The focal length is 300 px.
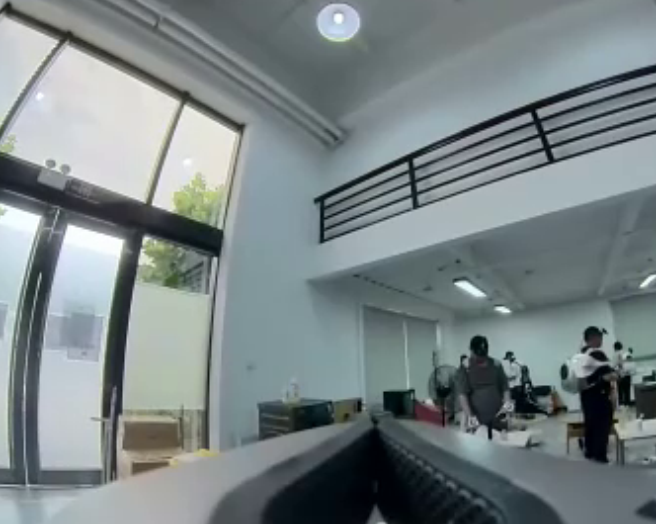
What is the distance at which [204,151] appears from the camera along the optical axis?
359.5 cm

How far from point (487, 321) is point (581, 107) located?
487.8 cm

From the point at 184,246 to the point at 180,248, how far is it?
49 millimetres

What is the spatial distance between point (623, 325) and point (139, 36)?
360.94 inches

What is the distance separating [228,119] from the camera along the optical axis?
3862mm

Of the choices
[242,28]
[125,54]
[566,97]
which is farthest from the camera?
[242,28]

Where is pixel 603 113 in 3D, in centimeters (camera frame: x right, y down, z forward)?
(250.2, -143.8, 192.6)

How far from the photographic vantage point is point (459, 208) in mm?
2667

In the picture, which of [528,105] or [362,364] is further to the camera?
[362,364]

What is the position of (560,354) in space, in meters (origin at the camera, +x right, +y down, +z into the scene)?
(4.587, 1.853, 4.710)

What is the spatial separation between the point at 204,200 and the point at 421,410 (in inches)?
178.81

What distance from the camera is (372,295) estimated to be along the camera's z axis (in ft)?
16.109

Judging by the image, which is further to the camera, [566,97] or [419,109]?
[419,109]

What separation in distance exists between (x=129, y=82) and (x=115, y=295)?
8.171 feet

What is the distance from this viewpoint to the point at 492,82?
112.81 inches

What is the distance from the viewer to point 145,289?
275.6 cm

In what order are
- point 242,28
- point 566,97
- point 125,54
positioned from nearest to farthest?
point 566,97, point 125,54, point 242,28

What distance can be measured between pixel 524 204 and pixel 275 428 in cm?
296.0

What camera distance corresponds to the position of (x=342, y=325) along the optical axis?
423.4 centimetres

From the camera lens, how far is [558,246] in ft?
10.109

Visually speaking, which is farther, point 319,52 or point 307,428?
point 319,52

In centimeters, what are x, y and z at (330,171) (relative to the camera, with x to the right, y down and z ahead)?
(2.9, -139.5, 448.2)

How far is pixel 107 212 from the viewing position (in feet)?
8.467
